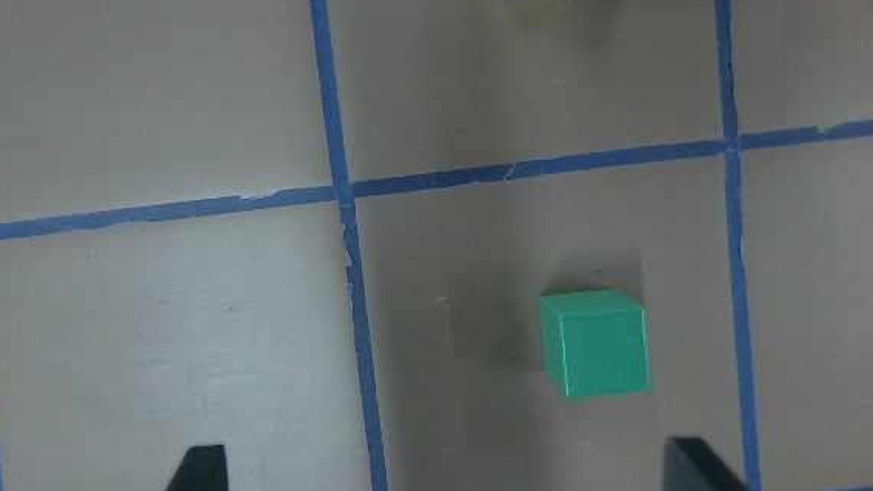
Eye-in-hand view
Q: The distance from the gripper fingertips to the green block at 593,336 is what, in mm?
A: 259 mm.
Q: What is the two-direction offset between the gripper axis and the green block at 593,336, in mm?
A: 102 mm right / 44 mm down.
